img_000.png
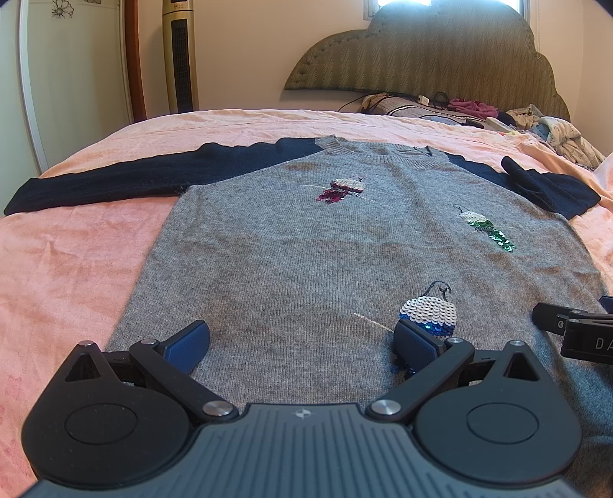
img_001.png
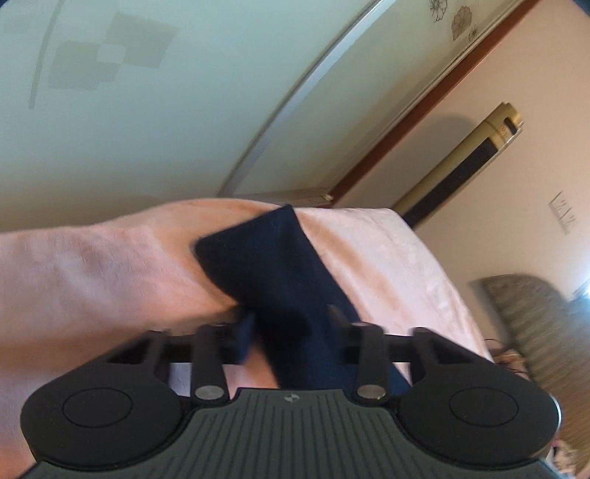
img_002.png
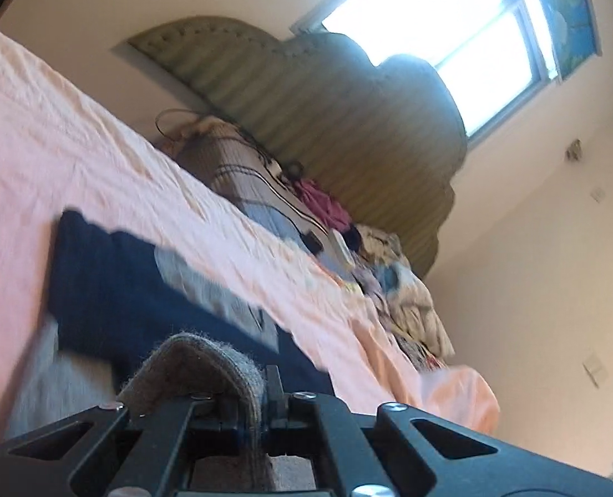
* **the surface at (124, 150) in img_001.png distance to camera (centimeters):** 34.7
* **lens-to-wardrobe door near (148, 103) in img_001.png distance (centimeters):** 30.2
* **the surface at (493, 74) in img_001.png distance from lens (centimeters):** 73.9
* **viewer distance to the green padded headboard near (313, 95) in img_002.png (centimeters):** 143.6
